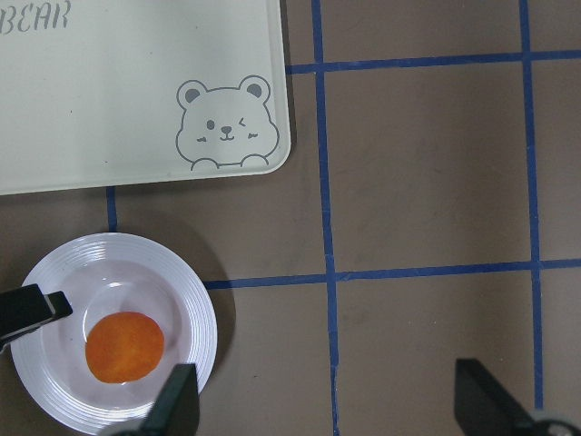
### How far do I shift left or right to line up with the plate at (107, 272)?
8.6in to the left

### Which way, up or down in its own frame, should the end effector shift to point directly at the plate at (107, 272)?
down

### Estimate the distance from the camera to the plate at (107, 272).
18.4in

